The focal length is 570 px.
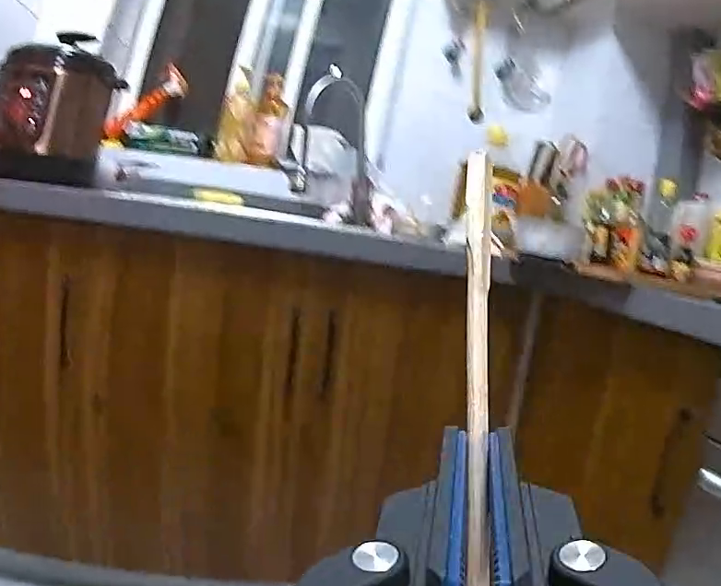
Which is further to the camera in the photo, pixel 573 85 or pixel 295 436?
pixel 573 85

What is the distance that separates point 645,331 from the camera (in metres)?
0.719

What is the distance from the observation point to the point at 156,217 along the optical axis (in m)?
0.868

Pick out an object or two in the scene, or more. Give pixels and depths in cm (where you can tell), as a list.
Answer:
- thin pale wooden chopstick (478,343)
- grey counter (259,232): 90.1 cm

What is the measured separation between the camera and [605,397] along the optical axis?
789mm

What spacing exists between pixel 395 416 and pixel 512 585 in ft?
3.149

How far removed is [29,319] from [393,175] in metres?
0.989

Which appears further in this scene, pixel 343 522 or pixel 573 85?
pixel 573 85

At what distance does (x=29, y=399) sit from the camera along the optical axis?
88.3 centimetres

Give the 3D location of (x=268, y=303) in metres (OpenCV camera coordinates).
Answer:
(-0.154, 0.017, 0.944)

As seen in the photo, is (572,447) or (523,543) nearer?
(523,543)

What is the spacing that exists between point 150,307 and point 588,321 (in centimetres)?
71.9

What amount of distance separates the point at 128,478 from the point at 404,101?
3.789ft

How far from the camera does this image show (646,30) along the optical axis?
1321 millimetres

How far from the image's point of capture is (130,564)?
3.167 ft

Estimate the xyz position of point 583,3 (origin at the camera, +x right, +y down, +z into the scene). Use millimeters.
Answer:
(591, -833, 1369)

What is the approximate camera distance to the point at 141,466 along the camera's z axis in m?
0.940

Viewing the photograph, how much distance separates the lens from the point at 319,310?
3.156 ft
